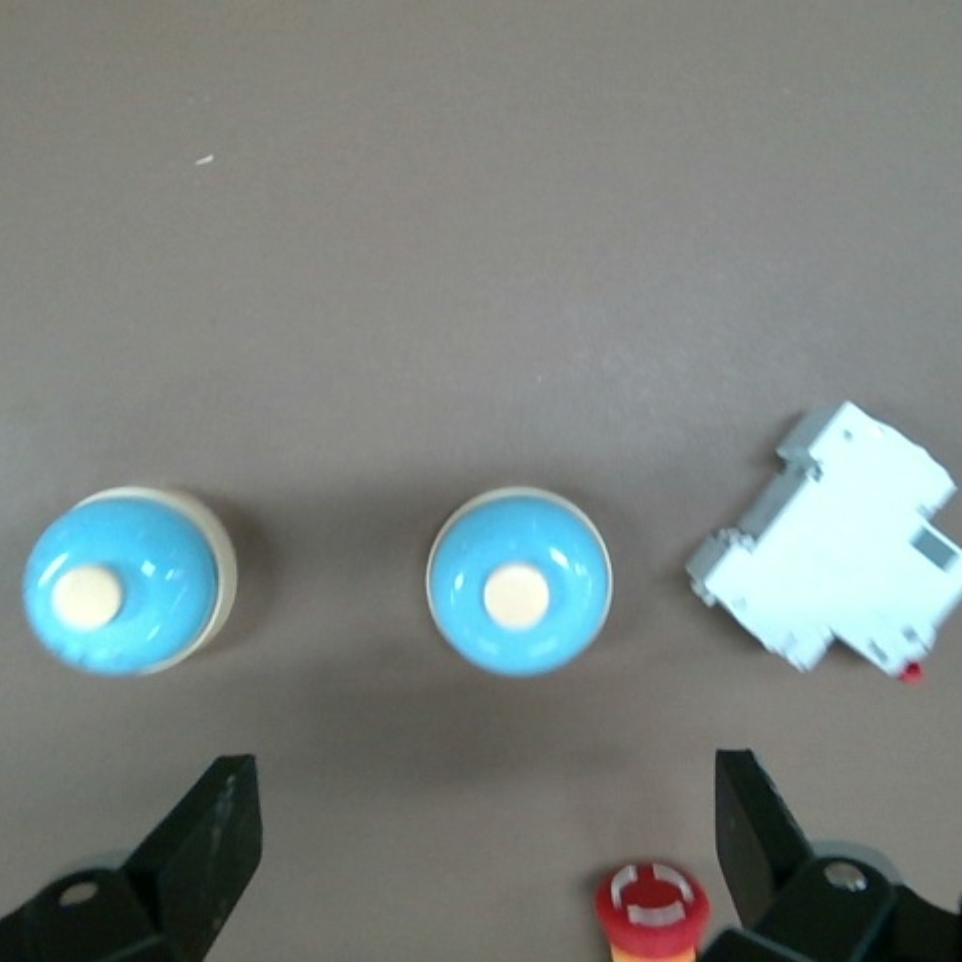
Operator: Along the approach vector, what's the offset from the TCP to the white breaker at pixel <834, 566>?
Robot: 76 mm.
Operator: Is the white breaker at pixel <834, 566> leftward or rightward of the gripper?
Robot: Right.
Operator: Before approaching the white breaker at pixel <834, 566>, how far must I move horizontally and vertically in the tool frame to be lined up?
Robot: 103 mm right; 26 mm up.
